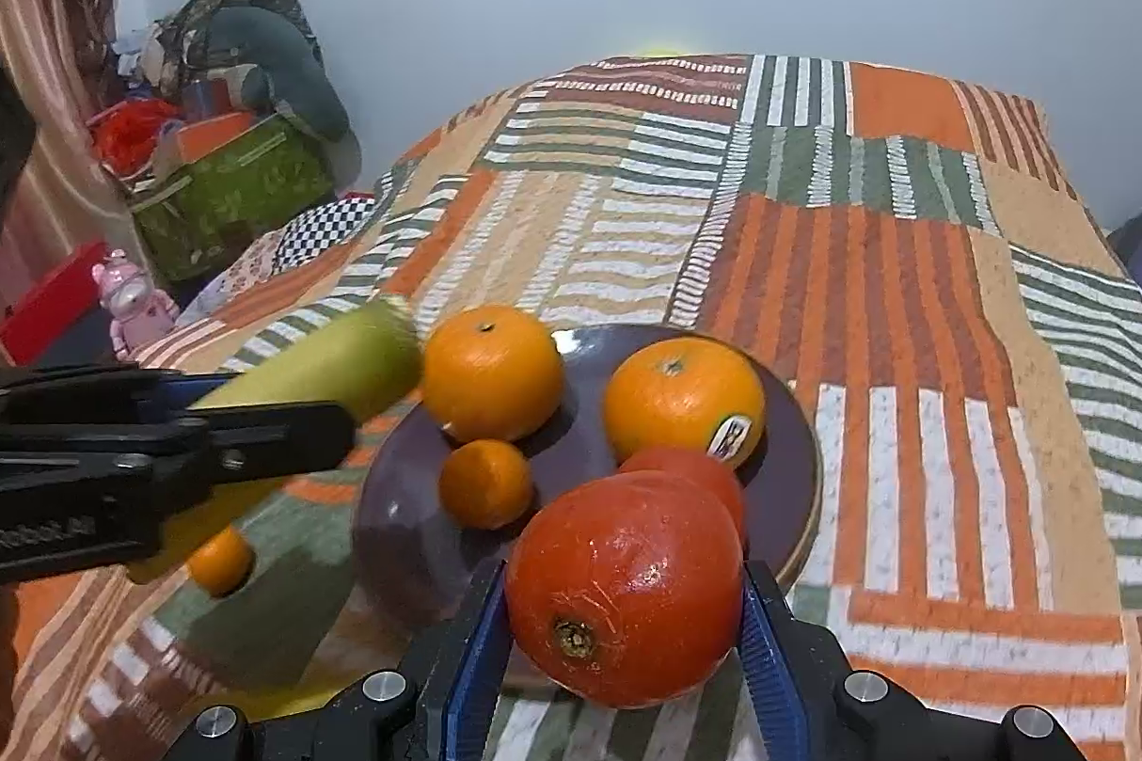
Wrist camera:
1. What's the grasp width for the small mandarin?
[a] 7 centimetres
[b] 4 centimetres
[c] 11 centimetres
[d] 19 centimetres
b
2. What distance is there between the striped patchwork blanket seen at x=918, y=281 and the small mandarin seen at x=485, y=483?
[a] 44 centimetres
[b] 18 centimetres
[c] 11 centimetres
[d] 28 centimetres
d
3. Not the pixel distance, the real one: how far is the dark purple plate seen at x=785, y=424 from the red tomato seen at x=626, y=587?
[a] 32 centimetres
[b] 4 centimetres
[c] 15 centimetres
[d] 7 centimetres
c
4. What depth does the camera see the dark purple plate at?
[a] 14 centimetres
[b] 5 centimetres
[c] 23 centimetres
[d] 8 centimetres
c
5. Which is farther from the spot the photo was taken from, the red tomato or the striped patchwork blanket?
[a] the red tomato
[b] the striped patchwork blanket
b
